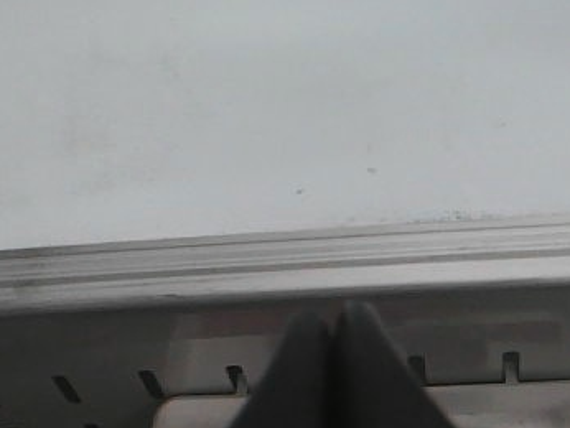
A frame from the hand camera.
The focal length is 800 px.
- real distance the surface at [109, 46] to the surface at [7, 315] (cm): 9
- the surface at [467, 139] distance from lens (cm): 23
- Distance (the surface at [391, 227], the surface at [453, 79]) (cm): 5
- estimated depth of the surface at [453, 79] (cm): 23
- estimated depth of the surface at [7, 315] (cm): 25
